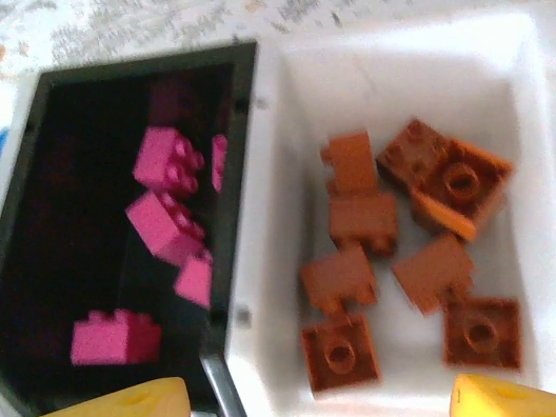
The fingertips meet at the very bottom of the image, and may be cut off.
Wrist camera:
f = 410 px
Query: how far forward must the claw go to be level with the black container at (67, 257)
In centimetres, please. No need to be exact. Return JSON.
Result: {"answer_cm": 12}
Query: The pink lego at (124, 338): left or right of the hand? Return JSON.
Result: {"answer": "left"}
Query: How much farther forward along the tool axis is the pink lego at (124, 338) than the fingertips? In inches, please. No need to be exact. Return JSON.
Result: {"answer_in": 4}
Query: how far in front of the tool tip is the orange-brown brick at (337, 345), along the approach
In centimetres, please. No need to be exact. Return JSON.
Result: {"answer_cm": 8}
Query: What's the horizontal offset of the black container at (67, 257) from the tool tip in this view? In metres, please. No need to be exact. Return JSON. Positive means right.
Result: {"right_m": -0.13}
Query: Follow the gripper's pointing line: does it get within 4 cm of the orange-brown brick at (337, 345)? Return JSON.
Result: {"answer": false}
